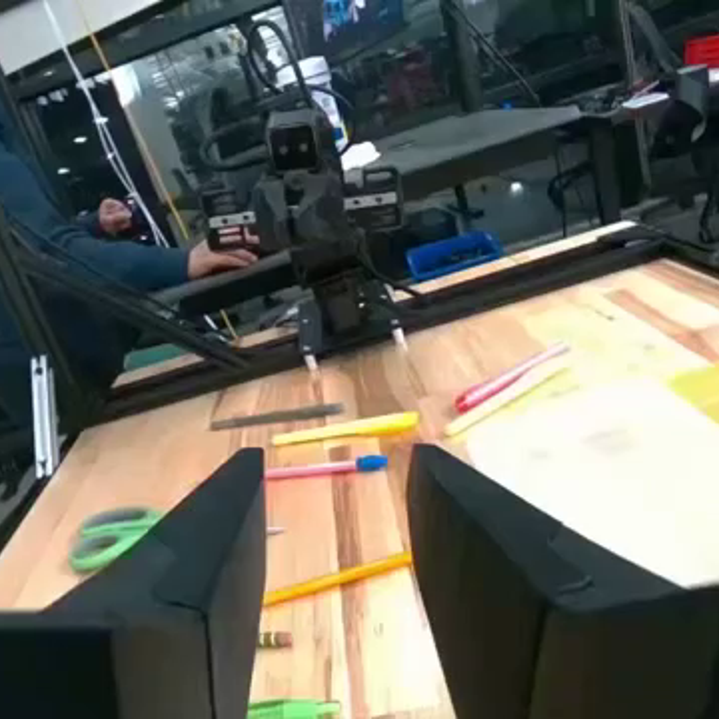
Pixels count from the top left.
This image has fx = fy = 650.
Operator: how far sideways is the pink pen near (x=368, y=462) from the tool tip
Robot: right: 66 millimeters
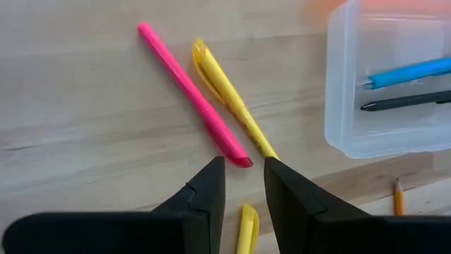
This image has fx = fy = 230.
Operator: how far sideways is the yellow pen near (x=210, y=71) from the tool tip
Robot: left: 23 millimeters
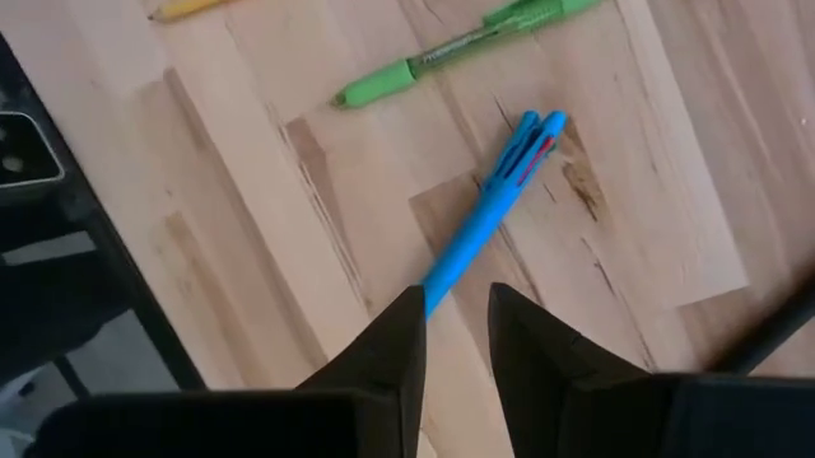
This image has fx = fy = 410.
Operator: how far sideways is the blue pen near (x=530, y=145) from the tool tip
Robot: right: 41 millimeters
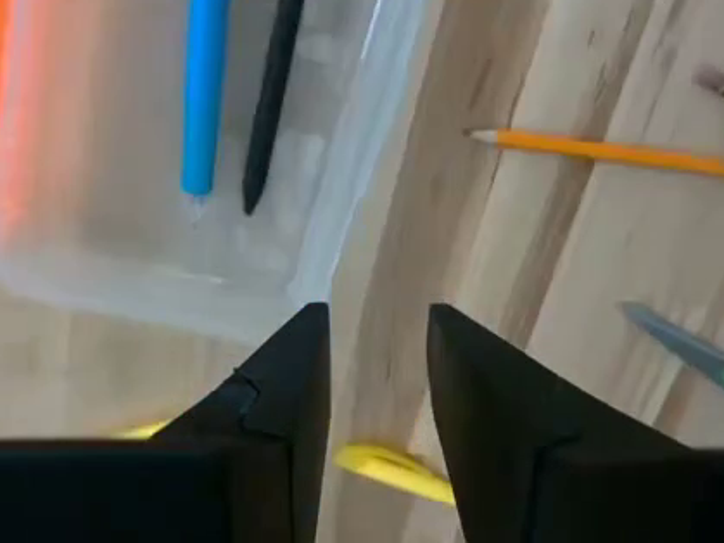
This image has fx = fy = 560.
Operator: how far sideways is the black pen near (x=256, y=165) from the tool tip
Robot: left: 44 millimeters
